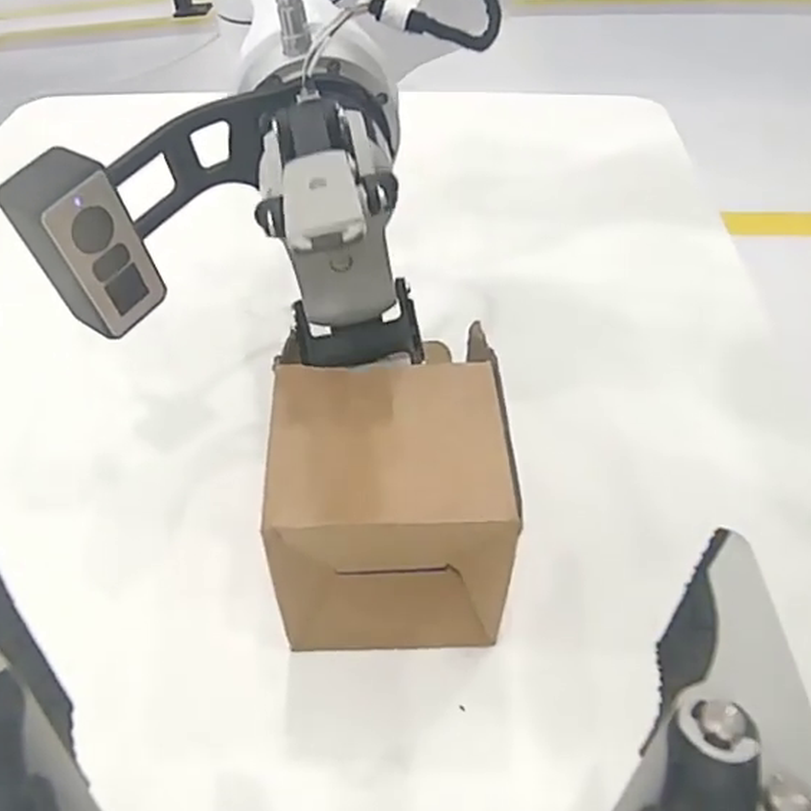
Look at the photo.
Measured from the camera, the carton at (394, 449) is 0.23m away.
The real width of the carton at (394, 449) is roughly 0.08m.
